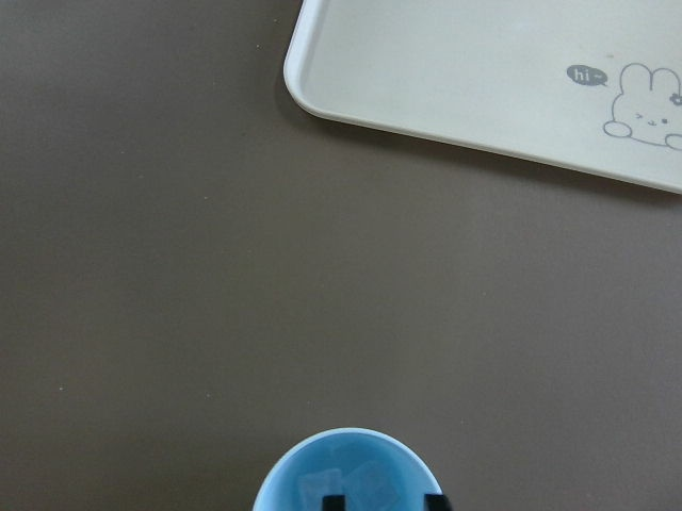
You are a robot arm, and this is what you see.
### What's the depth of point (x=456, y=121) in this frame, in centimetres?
~32.9 centimetres

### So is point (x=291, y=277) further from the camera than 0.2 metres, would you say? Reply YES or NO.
YES

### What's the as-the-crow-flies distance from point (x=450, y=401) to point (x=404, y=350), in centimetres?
~3.8 centimetres

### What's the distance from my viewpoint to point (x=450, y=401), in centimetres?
~28.0 centimetres

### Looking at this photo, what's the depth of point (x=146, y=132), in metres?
~0.325 metres

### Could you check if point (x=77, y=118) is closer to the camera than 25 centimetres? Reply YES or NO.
NO

